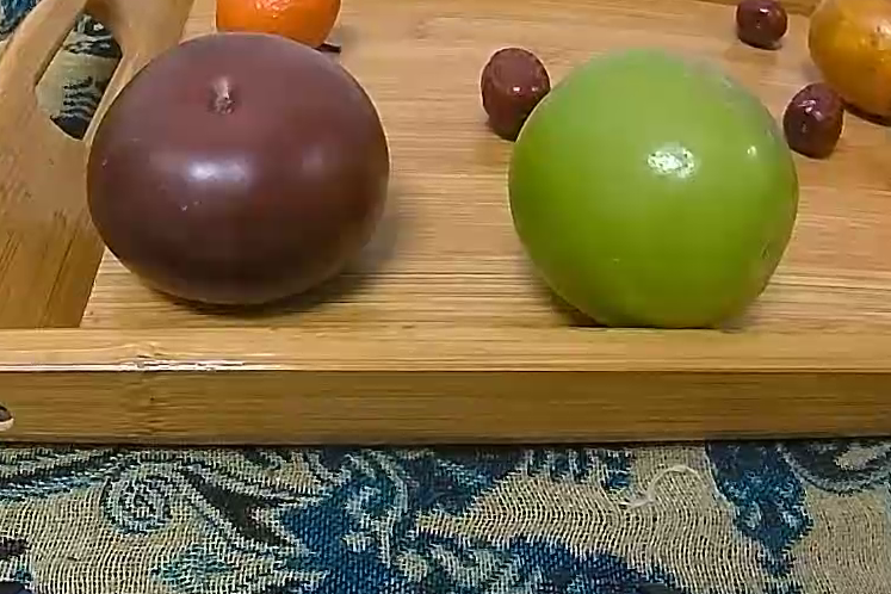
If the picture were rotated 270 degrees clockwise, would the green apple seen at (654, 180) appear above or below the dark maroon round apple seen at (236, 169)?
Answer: above
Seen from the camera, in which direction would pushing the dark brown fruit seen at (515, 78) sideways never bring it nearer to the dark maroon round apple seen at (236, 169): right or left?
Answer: right
